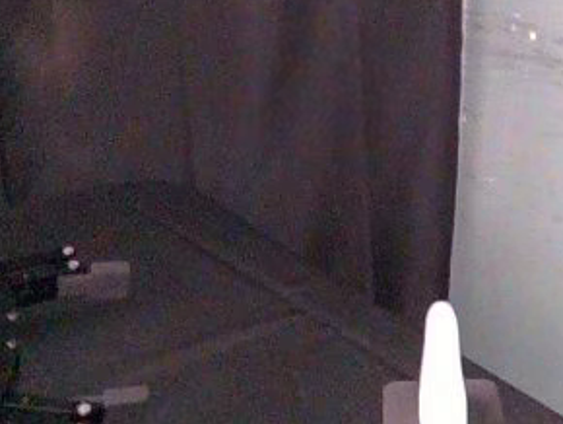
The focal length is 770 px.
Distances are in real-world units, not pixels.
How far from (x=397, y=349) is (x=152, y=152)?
42.1 cm

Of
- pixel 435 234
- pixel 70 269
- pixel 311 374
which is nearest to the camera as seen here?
pixel 70 269

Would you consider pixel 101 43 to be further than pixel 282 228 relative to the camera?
No

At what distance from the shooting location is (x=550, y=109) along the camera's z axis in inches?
31.12

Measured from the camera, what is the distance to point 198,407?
513mm

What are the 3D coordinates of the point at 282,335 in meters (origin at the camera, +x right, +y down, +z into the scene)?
(0.003, 0.090, 0.587)

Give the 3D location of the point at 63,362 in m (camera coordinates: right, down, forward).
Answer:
(-0.147, 0.101, 0.562)

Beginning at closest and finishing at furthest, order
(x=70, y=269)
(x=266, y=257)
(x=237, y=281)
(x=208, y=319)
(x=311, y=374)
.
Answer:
(x=70, y=269), (x=311, y=374), (x=208, y=319), (x=237, y=281), (x=266, y=257)

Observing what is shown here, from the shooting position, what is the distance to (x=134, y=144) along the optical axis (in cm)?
86.6

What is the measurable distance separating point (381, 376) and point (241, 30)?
1.464ft

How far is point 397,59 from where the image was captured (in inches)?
33.67

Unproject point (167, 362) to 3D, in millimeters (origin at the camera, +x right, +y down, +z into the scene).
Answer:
(-76, 102, 560)

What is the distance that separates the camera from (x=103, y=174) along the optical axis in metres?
0.868

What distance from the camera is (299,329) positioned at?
0.595 m

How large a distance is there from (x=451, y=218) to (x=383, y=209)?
8.3 centimetres

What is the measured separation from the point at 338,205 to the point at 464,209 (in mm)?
156

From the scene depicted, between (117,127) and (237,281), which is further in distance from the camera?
(117,127)

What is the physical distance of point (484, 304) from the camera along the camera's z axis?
0.938 metres

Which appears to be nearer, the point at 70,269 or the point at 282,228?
the point at 70,269

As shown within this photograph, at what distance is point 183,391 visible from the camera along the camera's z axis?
52.8 cm

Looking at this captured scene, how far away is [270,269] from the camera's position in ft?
2.272

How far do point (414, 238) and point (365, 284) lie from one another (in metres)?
0.088

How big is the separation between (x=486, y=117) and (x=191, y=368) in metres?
0.484
